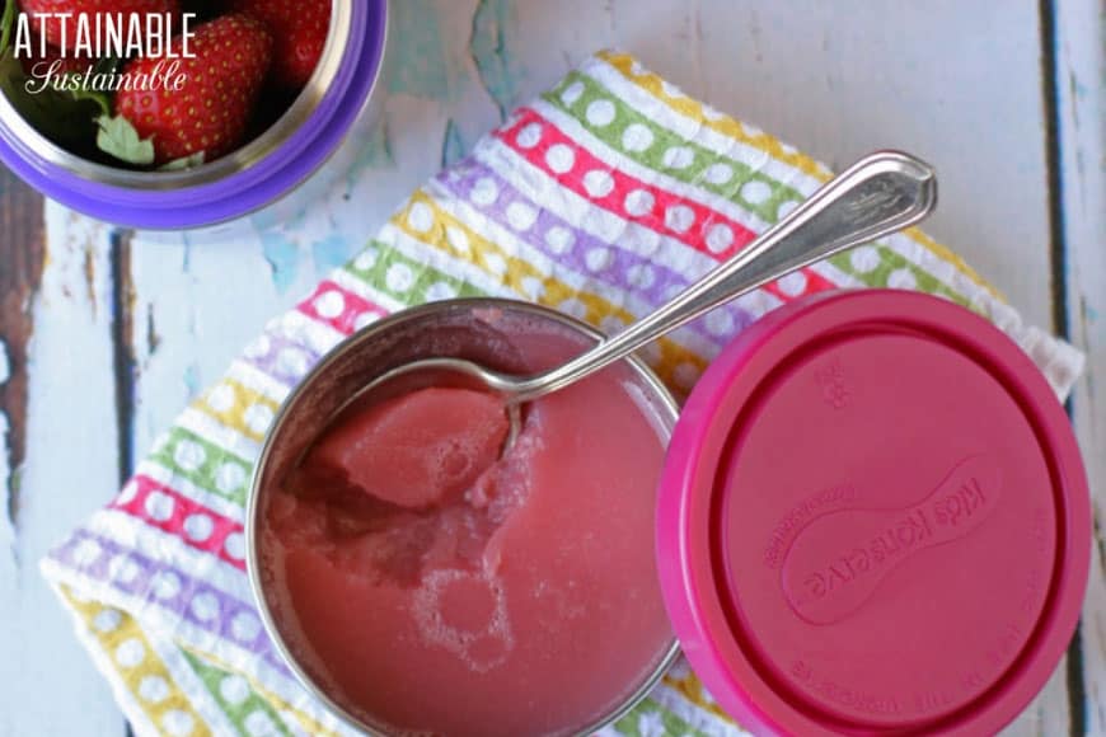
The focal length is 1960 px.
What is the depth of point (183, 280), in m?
0.516
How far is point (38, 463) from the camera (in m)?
0.512
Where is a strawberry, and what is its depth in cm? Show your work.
Position in the image: (202, 92)
Edges: (153, 140), (266, 31)
Span in pixels = √((266 − 153)² + (140 − 31)²) = 157 px
True span ≈ 3.7 cm
Distance from the camera = focal length × true span ÷ span in pixels = 1960 × 3.7 ÷ 157 = 46.2 cm
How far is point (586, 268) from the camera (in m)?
0.500
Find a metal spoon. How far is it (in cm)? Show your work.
Position in the image: (749, 268)
Edges: (357, 400), (932, 177)
Span in pixels = √((932 − 357)² + (400 − 177)²) = 617 px
True span ≈ 13.9 cm
Distance from the camera = focal length × true span ÷ span in pixels = 1960 × 13.9 ÷ 617 = 44.2 cm
